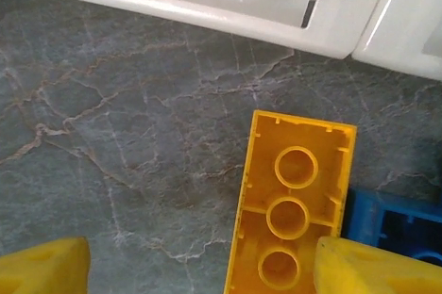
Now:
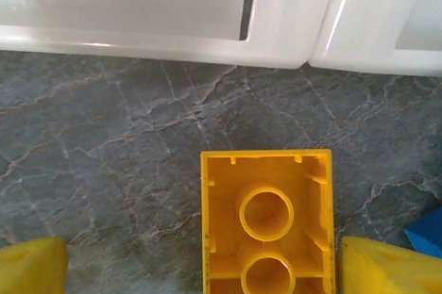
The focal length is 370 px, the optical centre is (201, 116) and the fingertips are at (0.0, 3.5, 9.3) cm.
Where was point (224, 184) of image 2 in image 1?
[267, 140]
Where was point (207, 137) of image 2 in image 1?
[259, 106]
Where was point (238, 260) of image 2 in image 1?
[266, 202]
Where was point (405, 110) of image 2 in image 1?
[430, 115]
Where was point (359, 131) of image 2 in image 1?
[386, 125]
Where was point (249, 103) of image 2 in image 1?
[298, 85]
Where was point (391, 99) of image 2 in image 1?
[420, 103]
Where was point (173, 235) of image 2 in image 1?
[217, 179]
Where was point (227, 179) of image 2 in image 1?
[270, 136]
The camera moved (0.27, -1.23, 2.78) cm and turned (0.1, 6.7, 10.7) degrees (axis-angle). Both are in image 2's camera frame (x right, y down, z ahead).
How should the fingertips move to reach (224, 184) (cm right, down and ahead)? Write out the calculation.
Match in image 1: (267, 140)
Lens distortion: small
Corrected for the turn = (267, 140) rotated by (-0.1, -6.7, -10.7) degrees = (227, 132)
Parallax in y = 132 - 184 = -52 px
Pixels from centre = 132 - 116 = 16 px
Depth = (focal length × move down - pixels from centre × move ahead) / parallax = (370 × (-1.23) - 16 × 2.78) / (-52) = (-455.1 - 44.48) / (-52) = -499.58 / (-52) = 9.6 cm
Right of the camera = (x - centre x) × depth / focal length = (224 - 201) × 9.6 / 370 = 0.6 cm
Down from the camera = (y - centre y) × depth / focal length = (184 - 116) × 9.6 / 370 = 1.8 cm
From the fingertips = (right, down, depth) - fingertips = (0.6, 1.8, 9.6) - (0.0, 3.5, 9.3) = (0.6, -1.7, 0.3) cm
Between the fingers? maybe
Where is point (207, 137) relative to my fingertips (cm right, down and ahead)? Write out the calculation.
Match in image 1: (259, 106)
Lens distortion: small
Corrected for the turn = (259, 106) rotated by (-0.1, -6.7, -10.7) degrees = (213, 100)
Parallax in y = 100 - 137 = -37 px
Pixels from centre = 100 - 116 = -16 px
Depth = (focal length × move down - pixels from centre × move ahead) / parallax = (370 × (-1.23) - (-16) × 2.78) / (-37) = (-455.1 - (-44.48)) / (-37) = -410.62 / (-37) = 11.1 cm
Right of the camera = (x - centre x) × depth / focal length = (207 - 201) × 11.1 / 370 = 0.2 cm
Down from the camera = (y - centre y) × depth / focal length = (137 - 116) × 11.1 / 370 = 0.6 cm
From the fingertips = (right, down, depth) - fingertips = (0.2, 0.6, 11.1) - (0.0, 3.5, 9.3) = (0.2, -2.9, 1.8) cm
Between the fingers? no
